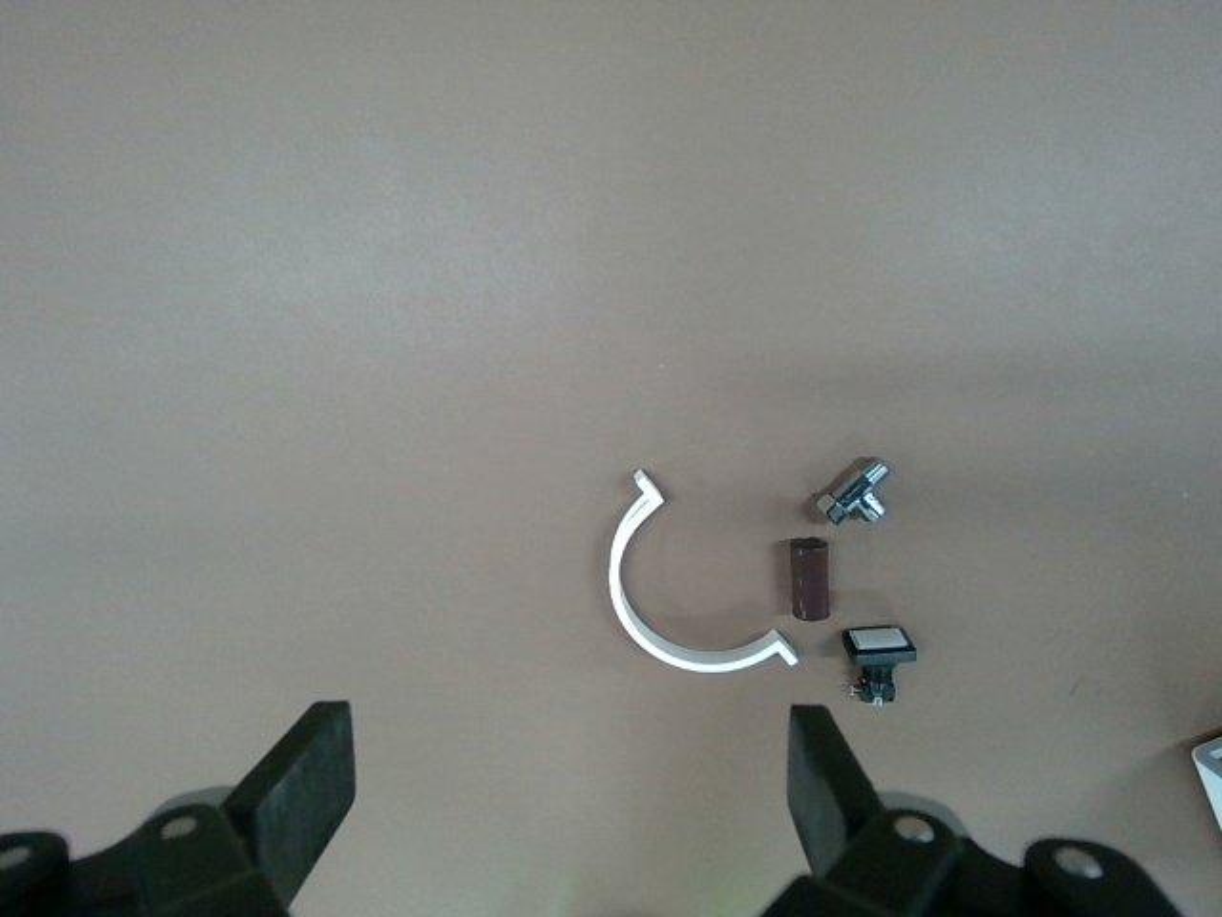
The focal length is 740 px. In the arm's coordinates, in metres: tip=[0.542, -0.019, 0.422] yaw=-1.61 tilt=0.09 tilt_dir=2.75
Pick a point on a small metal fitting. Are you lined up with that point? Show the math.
Small metal fitting: at (850, 497)
Where the gripper would land: (620, 453)
Error right in the image: about 0.176 m
Error up in the image: about -0.034 m
Image right, in the arm's axes = (cos(yaw), sin(yaw)) = (cos(-1.61), sin(-1.61)) = (-0.039, -0.999)
Image up, in the arm's axes = (-sin(yaw), cos(yaw)) = (0.999, -0.039)
Move = error right * image right + error up * image up = 0.176 * (-0.039, -0.999) + (-0.034) * (0.999, -0.039) = (-0.041, -0.174) m
Target = tip + move = (0.542, -0.019) + (-0.041, -0.174) = (0.501, -0.193) m
Length of the move = sqrt((-0.041)^2 + (-0.174)^2) = 0.179 m
Lined up (within 0.02 m)? 0.179 >= 0.02, so no
